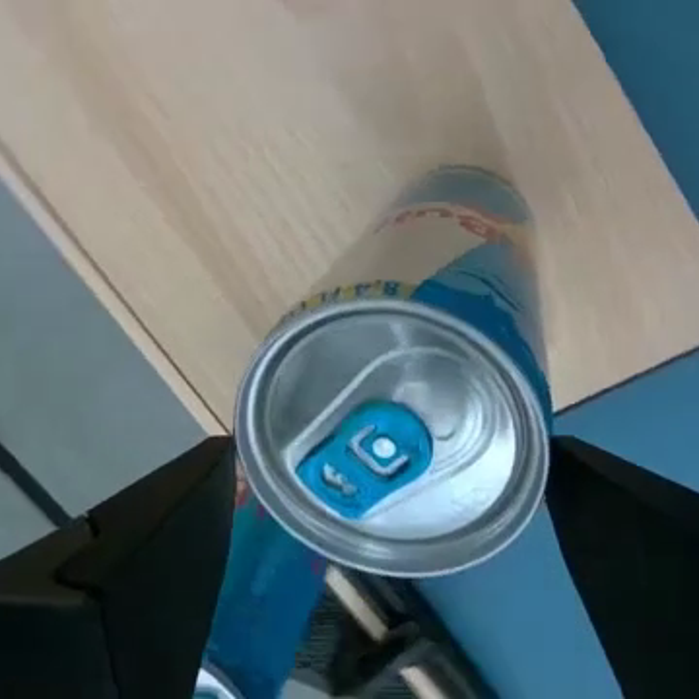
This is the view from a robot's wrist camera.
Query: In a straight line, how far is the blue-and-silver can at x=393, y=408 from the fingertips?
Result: I estimate 1.6 cm.
